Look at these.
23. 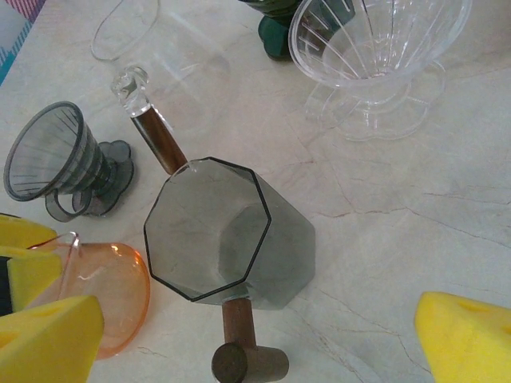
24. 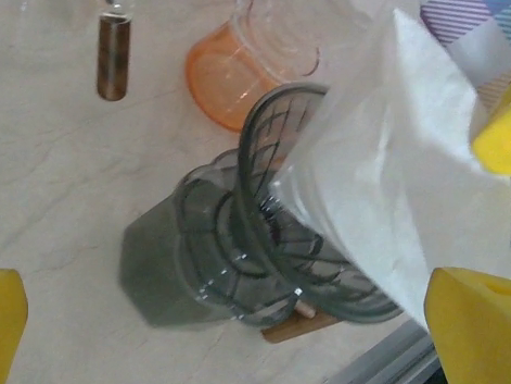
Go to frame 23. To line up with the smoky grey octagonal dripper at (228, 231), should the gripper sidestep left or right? left
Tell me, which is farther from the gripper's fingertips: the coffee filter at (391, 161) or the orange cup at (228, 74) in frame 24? orange cup
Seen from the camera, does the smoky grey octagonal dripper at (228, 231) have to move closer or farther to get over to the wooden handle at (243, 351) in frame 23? closer
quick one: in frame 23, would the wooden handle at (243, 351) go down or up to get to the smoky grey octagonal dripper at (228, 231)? up
